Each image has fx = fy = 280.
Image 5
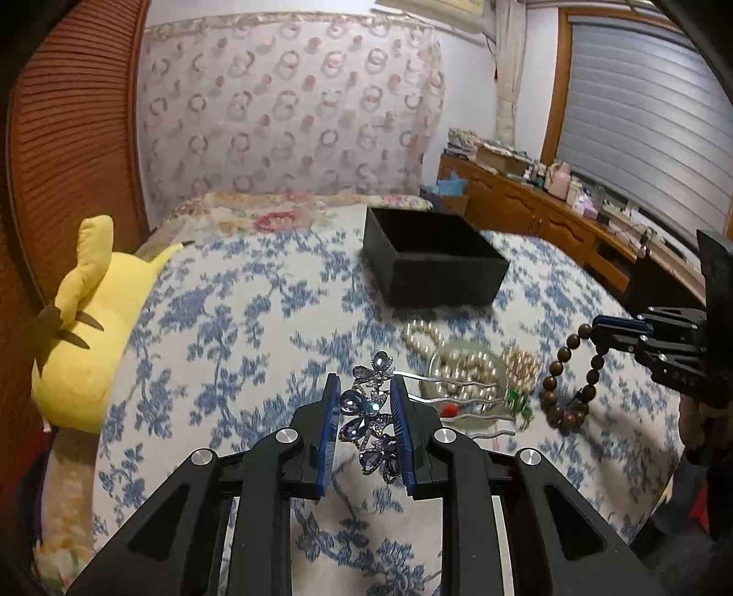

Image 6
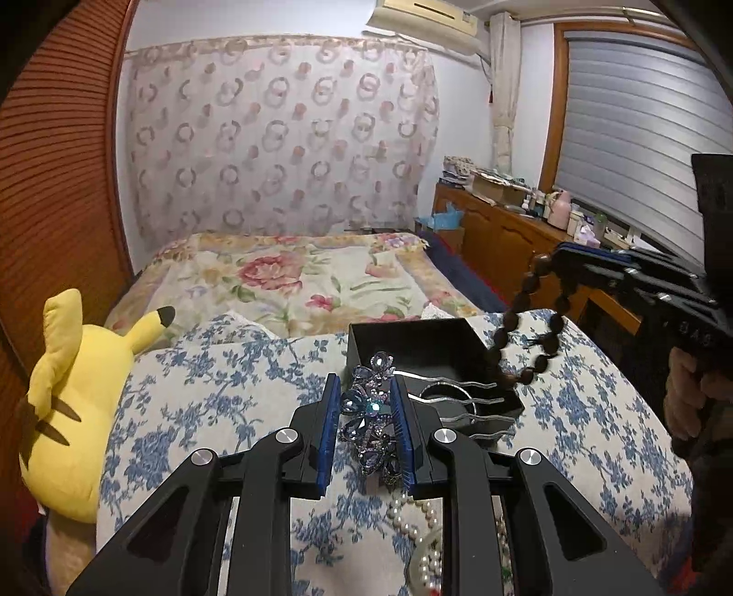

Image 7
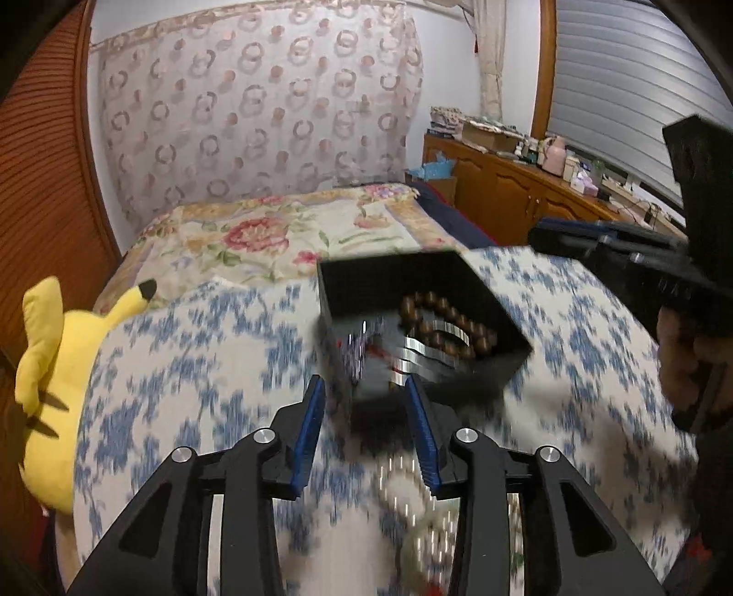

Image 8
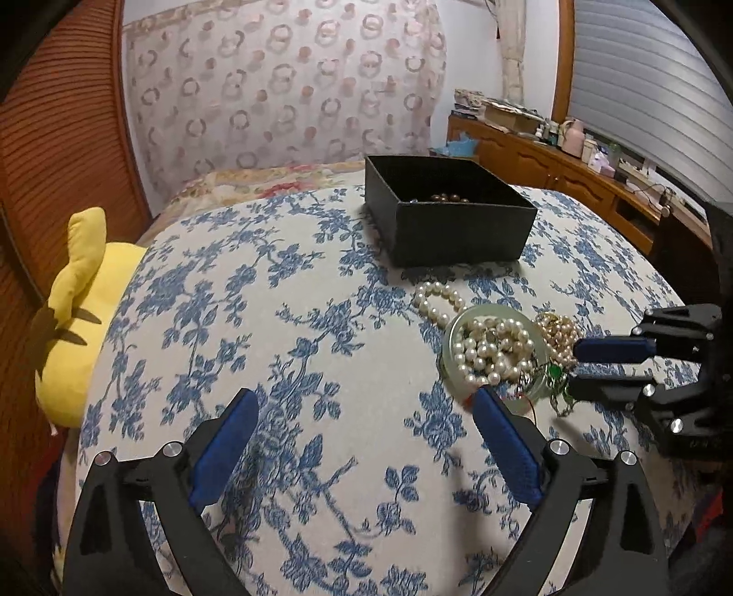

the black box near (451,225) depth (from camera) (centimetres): 19.8
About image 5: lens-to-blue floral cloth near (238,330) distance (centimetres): 22.8
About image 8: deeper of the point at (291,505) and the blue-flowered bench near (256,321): blue-flowered bench near (256,321)
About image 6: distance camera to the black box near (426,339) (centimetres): 29.5
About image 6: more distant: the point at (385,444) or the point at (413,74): point at (413,74)
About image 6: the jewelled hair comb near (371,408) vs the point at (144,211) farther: point at (144,211)
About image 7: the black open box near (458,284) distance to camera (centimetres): 24.7
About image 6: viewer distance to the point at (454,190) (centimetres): 194.4
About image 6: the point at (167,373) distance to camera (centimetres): 25.3
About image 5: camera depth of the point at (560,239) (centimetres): 122.1
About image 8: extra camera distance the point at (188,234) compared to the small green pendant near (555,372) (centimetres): 12.8
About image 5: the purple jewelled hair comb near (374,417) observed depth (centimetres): 11.9
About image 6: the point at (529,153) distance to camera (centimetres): 159.9
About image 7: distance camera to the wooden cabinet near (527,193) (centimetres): 125.1
